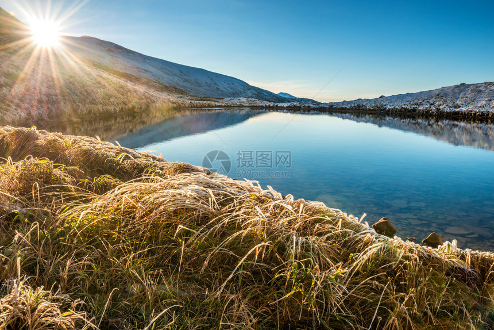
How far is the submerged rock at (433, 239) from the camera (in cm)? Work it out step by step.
Edges: (421, 242), (443, 242)
Real size ≈ 28.8 cm
Apparent size = 443 - 421 = 22 px
Focal length ≈ 260 px
Depth = focal length × real size / apparent size = 260 × 28.8 / 22 = 340.4 cm
